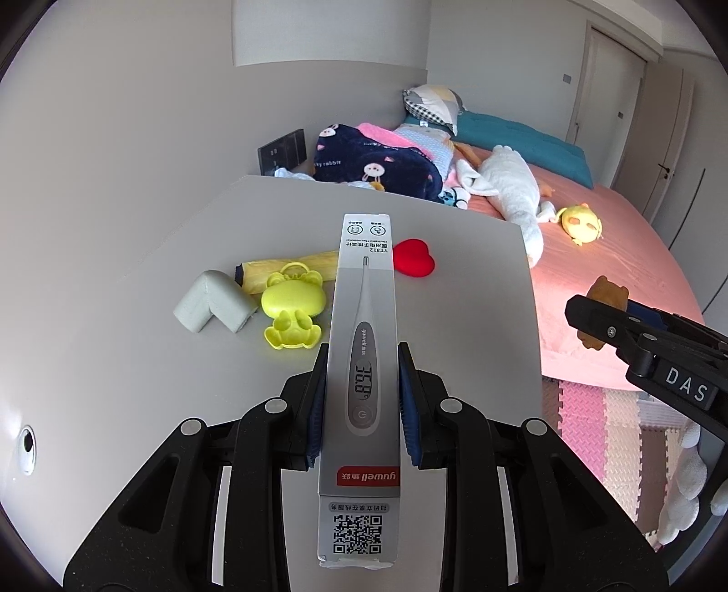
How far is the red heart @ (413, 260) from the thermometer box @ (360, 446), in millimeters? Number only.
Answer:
216
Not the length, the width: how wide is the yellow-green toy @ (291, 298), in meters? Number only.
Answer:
0.054
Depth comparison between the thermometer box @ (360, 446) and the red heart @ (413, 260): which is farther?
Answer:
red heart
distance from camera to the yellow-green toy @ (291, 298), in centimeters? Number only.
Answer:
22.2
